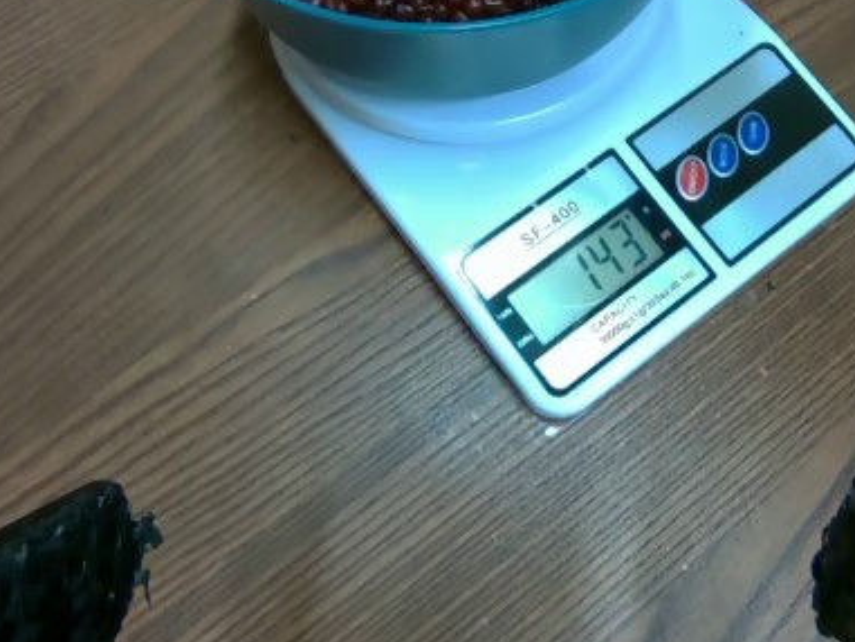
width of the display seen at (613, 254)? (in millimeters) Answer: 20 millimeters.
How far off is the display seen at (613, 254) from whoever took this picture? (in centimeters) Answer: 24.0 centimeters.
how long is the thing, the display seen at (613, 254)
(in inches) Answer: 2.0 inches.
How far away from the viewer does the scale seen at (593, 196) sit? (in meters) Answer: 0.244 meters.
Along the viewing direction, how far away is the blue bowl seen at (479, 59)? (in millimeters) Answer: 188 millimeters.
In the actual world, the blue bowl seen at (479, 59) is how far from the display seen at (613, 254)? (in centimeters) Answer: 8.3 centimeters.
